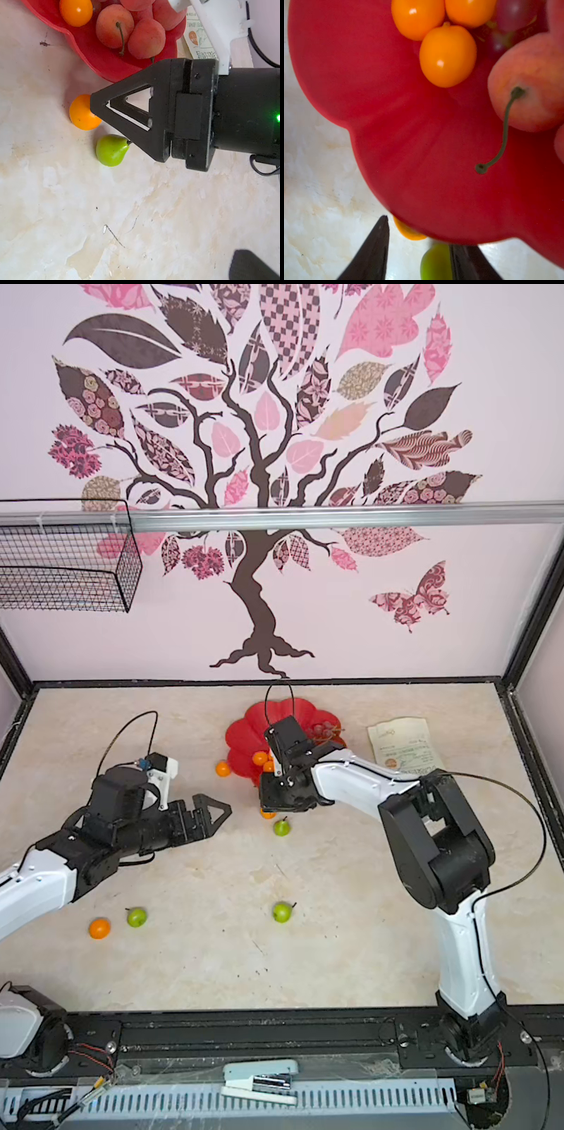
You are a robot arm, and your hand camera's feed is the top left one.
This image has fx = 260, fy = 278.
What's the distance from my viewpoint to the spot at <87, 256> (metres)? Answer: 0.242 m
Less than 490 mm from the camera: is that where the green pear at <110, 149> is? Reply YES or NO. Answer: YES
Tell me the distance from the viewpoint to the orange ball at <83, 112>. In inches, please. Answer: 9.1 in
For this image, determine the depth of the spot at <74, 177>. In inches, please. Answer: 9.5 in
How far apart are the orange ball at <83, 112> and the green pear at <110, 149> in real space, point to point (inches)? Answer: 1.7 in
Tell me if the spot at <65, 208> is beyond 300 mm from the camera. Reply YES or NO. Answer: NO
